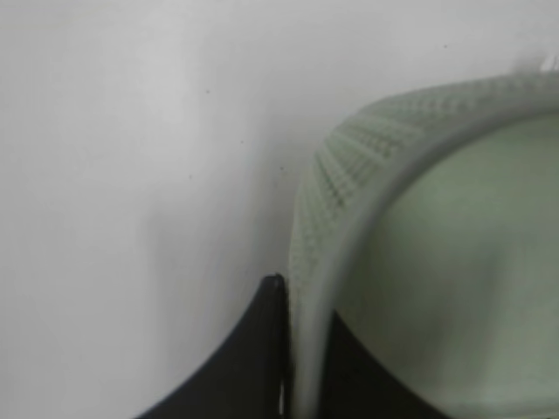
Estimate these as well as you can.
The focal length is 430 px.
Of the spot at pixel (525,54) and the spot at pixel (491,201), the one nearer the lens is the spot at pixel (491,201).
The actual distance between the spot at pixel (221,115) and the spot at pixel (435,46) is close to 0.101 m.
Measured from the camera, the spot at pixel (513,69) is 0.200 m away.
A string stretched from the spot at pixel (513,69) to the spot at pixel (525,54) would measure 0.008 m.
distance from the spot at pixel (84,181) to the spot at pixel (491,201) is roughly 0.171 m
